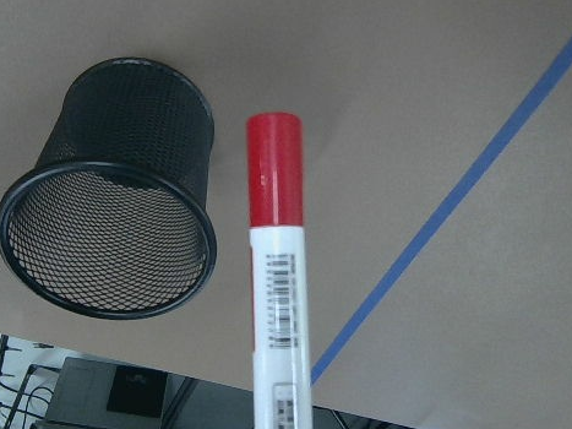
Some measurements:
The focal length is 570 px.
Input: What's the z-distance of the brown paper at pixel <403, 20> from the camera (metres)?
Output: 0.285 metres
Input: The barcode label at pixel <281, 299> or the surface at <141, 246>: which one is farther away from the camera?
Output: the surface at <141, 246>
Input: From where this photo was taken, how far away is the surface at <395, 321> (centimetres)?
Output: 44.6 centimetres
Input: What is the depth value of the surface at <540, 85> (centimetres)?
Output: 31.4 centimetres
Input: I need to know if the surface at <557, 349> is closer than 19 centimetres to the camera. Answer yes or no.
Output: no
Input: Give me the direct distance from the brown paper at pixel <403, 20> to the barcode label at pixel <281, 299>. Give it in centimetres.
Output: 19.4 centimetres
